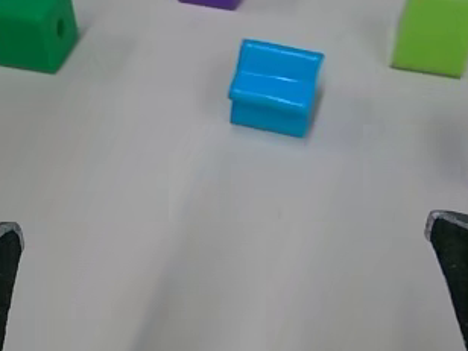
Between the lime green block at (28, 15) and the blue block at (275, 82), the distance is 10.4 centimeters.
The width across the blue block at (275, 82) works out to 3.0 centimeters.
